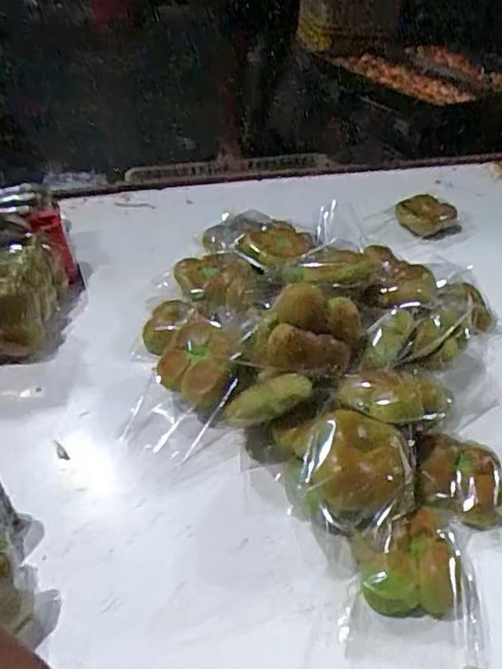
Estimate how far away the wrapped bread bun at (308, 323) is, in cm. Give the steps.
Endpoints: (256, 332), (363, 331)
True size: about 12.5 cm
Size in pixels = sqrt((363 - 256)^2 + (332 - 331)^2) = 107 px
Focal length: about 600 px
Depth = focal length * true size / size in pixels = 600 * 12.5 / 107 = 70.1 cm
